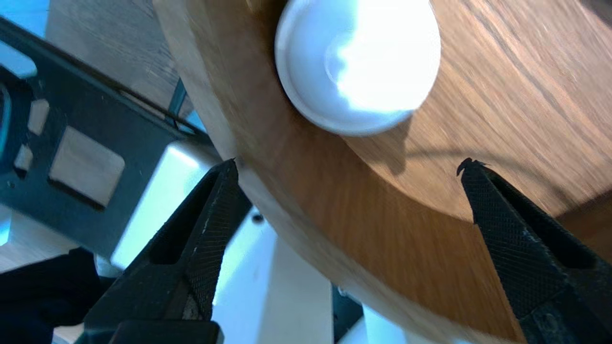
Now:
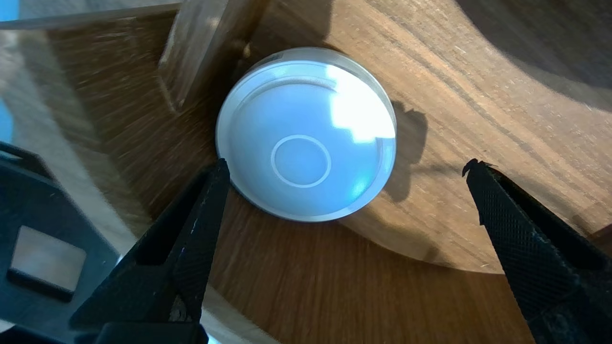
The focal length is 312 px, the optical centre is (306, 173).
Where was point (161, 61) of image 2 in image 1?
out of view
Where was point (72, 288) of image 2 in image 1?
[107, 201]
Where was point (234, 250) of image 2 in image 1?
[281, 138]
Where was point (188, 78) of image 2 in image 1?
out of view
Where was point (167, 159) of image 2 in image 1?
[240, 35]
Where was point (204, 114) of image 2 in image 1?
[266, 17]
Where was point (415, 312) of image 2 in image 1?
[427, 242]
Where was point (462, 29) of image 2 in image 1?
out of view
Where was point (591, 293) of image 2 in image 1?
on the gripper
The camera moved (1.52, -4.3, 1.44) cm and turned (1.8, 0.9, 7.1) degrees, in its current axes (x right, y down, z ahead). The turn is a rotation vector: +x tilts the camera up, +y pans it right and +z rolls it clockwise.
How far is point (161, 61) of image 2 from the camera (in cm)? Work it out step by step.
Match in image 1: out of view, so can't triangulate
Depth by eye ≈ 11.0 cm
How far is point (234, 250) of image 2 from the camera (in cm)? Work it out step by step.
Match in image 1: (281, 138)
Lens distortion: small
Without the rotation = (281, 138) rotated by (-1.8, -0.9, -7.1) degrees = (273, 151)
Disparity in y = 151 - 250 = -99 px
Pixels from centre = 151 - 173 = -22 px
Depth = (focal length × move down - pixels from centre × move ahead) / disparity = (312 × (-4.3) - (-22) × 1.44) / (-99) = (-1341.6 - (-31.68)) / (-99) = -1309.92 / (-99) = 13.2 cm
